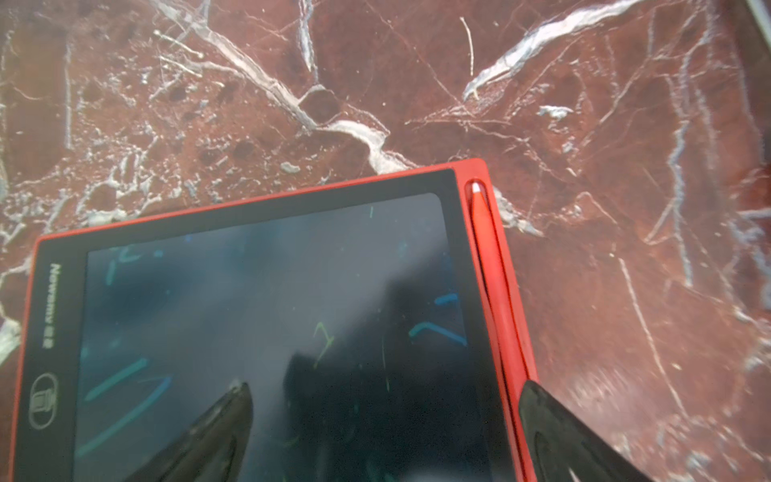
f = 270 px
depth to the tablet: 11.9 centimetres
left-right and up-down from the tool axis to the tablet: Left: 4.5 centimetres, up: 0.1 centimetres
